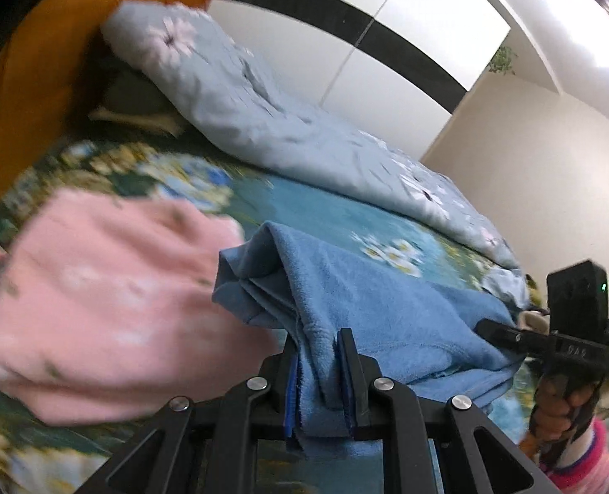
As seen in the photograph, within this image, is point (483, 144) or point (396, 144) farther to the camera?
point (483, 144)

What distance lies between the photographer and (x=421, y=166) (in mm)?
1511

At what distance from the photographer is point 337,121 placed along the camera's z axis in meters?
1.248

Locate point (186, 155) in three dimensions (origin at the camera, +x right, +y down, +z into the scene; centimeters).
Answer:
(-26.0, -20.6, 49.7)

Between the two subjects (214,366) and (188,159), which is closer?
(214,366)

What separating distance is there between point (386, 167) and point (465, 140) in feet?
9.606

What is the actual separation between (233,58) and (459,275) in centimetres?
92.5

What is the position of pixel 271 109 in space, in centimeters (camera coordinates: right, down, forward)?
(-10.9, -44.0, 72.9)

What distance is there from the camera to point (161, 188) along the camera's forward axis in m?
0.389

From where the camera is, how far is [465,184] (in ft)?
8.921

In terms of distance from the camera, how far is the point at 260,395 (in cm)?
7.2

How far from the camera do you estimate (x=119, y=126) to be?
454 mm

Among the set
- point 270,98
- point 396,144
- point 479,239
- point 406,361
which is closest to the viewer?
point 406,361

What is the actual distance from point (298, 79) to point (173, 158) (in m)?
1.405

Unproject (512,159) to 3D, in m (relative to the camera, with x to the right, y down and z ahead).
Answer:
(2.364, -1.075, 2.099)

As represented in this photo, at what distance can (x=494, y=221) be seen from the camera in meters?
2.280

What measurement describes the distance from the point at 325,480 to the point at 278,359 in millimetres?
201

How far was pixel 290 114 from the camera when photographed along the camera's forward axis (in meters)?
0.779

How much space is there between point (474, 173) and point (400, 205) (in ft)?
8.964

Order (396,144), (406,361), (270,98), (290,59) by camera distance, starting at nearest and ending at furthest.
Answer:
1. (406,361)
2. (270,98)
3. (290,59)
4. (396,144)

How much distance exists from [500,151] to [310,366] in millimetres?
3413

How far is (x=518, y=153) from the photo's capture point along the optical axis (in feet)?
6.627

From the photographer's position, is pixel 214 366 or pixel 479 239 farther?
pixel 479 239
